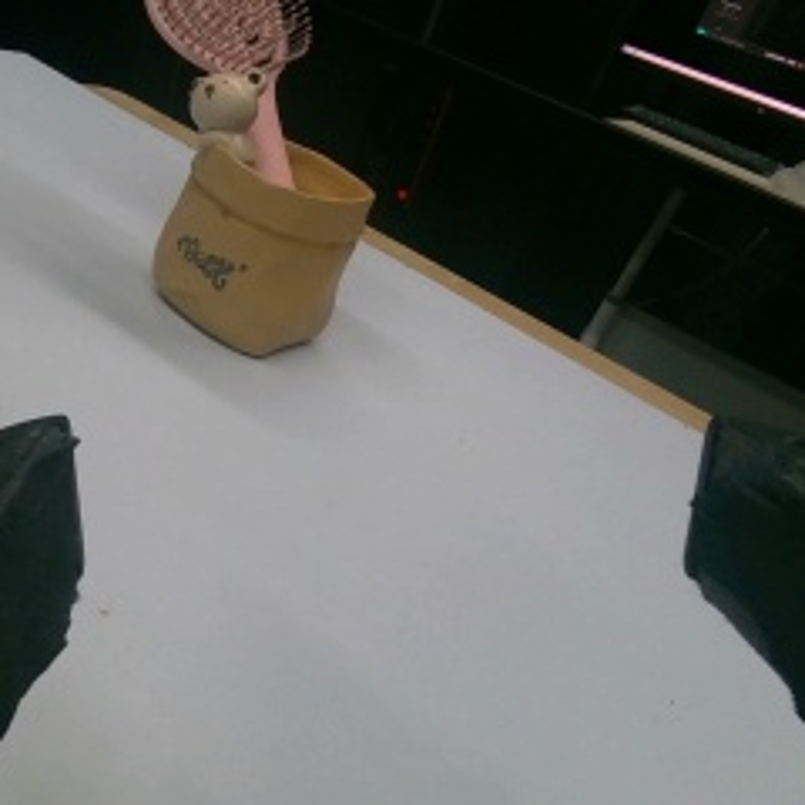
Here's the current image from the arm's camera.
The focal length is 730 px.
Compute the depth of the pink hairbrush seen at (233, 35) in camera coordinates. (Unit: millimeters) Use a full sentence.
The distance between the lens and the pink hairbrush seen at (233, 35) is 314mm.
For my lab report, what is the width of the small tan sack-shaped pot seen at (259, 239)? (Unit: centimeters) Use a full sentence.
The true width of the small tan sack-shaped pot seen at (259, 239) is 7.4cm.
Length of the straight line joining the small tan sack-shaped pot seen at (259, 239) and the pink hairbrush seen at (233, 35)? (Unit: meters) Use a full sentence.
The direct distance between the small tan sack-shaped pot seen at (259, 239) and the pink hairbrush seen at (233, 35) works out to 0.097m.
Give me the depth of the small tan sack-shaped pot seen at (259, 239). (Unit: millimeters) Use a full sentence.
Relative to the camera, the small tan sack-shaped pot seen at (259, 239) sits at a depth of 293mm.
